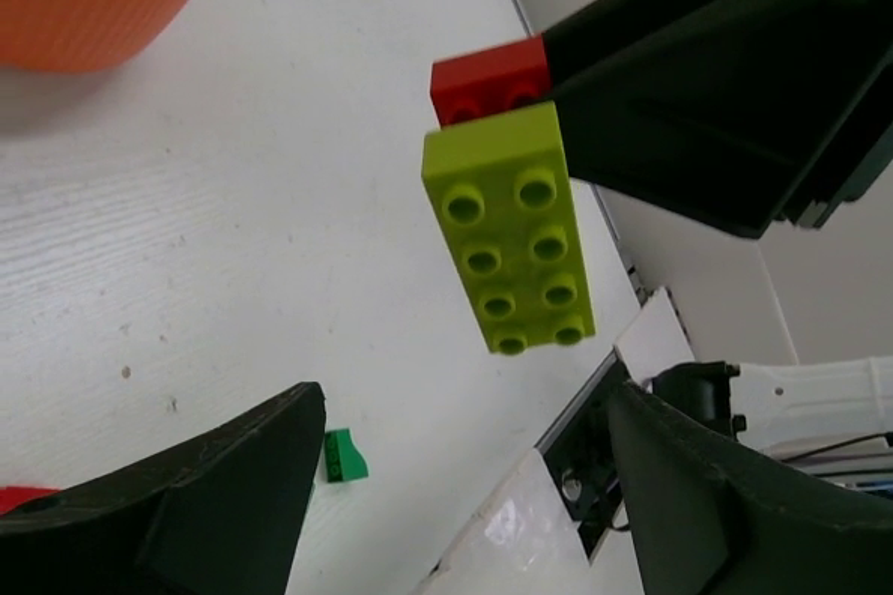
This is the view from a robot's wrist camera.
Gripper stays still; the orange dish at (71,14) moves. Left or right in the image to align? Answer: Right
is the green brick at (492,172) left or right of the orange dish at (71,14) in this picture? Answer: Right
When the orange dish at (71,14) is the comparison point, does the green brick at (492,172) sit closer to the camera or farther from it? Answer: Closer
